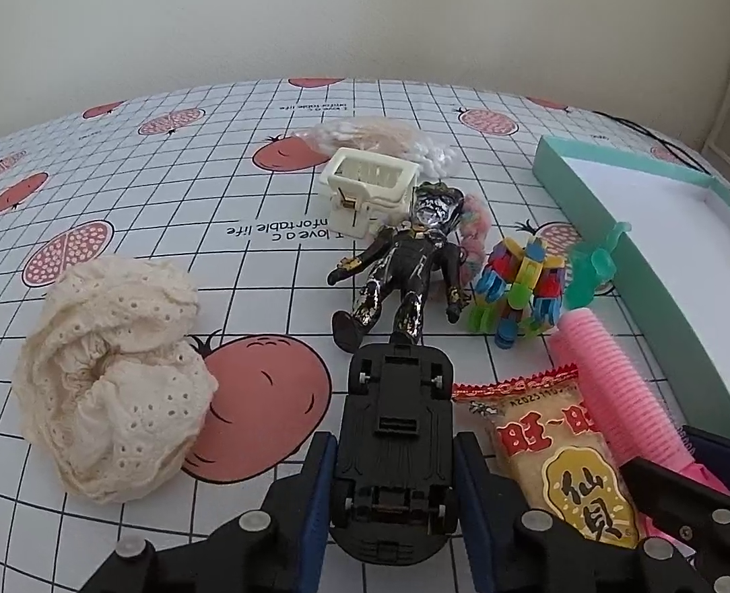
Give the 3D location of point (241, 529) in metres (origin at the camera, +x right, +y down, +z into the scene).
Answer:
(-0.026, 0.046, 0.071)

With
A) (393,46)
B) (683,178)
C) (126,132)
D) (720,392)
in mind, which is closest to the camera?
(720,392)

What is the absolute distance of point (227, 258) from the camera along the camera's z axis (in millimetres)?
213

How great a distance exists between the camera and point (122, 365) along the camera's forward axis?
0.125 metres

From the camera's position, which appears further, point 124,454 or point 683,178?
point 683,178

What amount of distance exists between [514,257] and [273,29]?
480mm

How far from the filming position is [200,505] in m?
0.122

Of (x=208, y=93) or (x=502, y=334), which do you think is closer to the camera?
(x=502, y=334)

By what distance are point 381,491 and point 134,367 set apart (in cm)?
9.2

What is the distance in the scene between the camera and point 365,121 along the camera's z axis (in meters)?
0.271

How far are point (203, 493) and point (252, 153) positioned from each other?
0.255 m

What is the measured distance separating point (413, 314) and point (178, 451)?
0.100m

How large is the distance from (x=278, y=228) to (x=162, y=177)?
0.129m

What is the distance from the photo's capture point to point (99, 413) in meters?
0.109

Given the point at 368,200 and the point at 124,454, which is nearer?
the point at 124,454

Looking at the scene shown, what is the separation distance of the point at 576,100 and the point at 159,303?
0.614 meters

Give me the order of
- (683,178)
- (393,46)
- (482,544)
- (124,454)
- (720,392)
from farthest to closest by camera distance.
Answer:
(393,46) > (683,178) > (720,392) > (124,454) > (482,544)

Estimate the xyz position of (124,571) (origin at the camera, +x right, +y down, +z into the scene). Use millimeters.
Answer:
(-47, 50, 55)

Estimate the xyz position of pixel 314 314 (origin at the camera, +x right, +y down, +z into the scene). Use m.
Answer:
(-0.023, 0.008, 0.186)

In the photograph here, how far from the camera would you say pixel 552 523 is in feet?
0.222

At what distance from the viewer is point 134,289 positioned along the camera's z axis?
133 millimetres

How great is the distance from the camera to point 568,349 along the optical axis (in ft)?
0.528

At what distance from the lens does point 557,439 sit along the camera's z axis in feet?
0.385
